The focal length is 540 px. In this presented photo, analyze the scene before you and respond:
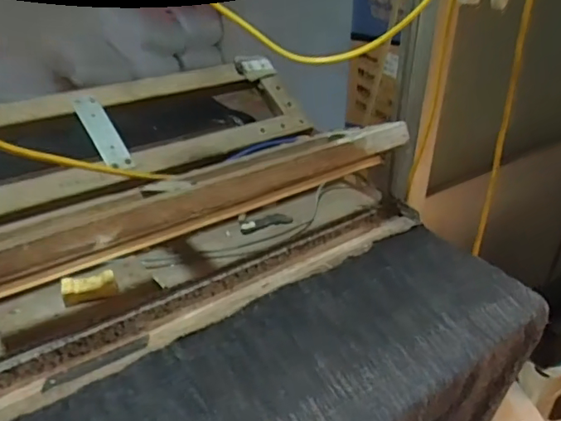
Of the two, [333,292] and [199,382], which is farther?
[333,292]

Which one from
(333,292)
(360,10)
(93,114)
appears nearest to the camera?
(333,292)

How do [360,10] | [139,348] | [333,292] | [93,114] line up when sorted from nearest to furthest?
[139,348] < [333,292] < [93,114] < [360,10]

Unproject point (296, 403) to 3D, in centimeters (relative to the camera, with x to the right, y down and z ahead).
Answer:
(1.4, 16.8, 45.4)

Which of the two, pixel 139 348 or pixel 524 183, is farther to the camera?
pixel 524 183

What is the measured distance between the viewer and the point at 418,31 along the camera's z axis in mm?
769

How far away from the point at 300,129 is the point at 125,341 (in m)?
0.410

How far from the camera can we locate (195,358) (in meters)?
0.496

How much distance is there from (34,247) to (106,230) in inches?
2.26

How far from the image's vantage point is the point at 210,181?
54.2cm

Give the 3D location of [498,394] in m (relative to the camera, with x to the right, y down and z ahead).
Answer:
(0.243, 0.205, 0.562)

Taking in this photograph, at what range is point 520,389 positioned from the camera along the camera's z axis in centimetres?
107.8

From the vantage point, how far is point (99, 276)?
547 mm

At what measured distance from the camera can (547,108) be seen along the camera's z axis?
1.297 meters

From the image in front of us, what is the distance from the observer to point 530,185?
54.54 inches

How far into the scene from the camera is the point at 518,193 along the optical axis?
4.623 feet

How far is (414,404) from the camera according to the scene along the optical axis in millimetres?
452

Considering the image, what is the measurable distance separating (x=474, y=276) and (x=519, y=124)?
932 millimetres

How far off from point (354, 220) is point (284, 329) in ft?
0.616

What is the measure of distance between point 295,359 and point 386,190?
20.17 inches

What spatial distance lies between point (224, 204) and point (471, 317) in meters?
0.281

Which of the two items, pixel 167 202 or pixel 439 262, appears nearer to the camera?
pixel 167 202

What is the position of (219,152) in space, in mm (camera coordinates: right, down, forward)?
(-81, -77, 744)
